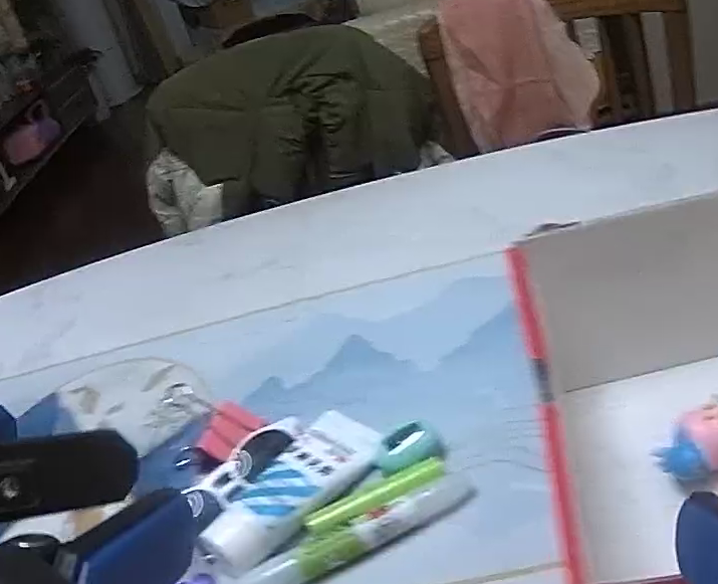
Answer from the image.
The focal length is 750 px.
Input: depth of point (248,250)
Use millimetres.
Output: 730
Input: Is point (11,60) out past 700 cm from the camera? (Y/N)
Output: N
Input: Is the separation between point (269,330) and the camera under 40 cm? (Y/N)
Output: N
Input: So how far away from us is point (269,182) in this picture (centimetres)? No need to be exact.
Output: 149
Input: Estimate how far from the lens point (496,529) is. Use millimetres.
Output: 377
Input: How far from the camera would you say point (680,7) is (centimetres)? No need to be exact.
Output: 108
